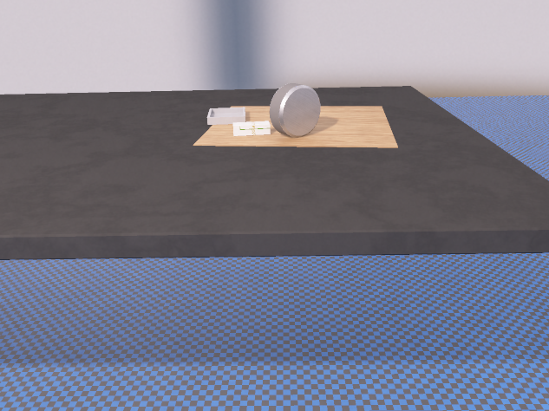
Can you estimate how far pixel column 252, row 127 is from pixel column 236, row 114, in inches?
5.9
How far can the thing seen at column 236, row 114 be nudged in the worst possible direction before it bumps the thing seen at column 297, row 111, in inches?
4.4
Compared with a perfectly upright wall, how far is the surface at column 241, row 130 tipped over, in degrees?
0
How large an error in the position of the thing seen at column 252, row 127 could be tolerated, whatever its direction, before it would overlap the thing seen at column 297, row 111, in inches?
0.6
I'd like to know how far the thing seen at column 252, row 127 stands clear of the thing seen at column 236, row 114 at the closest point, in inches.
2.7
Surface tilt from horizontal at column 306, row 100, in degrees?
90
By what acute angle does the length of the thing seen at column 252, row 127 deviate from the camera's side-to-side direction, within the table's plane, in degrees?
6
